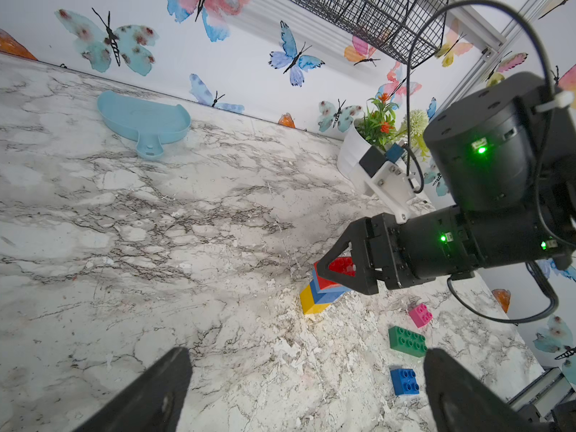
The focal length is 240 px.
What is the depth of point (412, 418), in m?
0.358
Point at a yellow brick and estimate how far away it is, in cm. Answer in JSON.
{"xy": [310, 308], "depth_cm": 35.9}
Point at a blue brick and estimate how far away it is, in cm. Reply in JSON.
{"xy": [406, 386], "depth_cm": 35.7}
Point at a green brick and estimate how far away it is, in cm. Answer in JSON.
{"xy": [408, 342], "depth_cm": 40.4}
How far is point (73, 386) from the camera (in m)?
0.234
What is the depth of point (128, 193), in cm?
36.8
